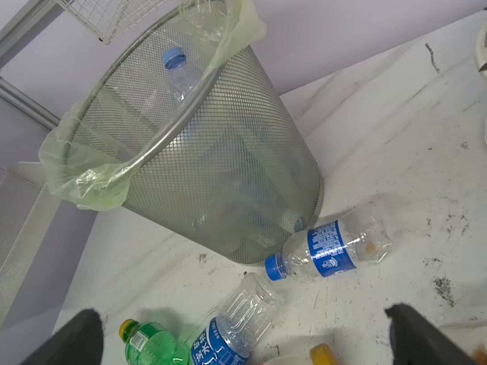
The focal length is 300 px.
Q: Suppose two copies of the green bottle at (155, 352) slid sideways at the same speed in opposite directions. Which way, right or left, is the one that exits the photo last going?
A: Right.
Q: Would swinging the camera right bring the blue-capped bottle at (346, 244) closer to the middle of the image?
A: Yes.
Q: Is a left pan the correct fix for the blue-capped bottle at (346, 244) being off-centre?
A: No.
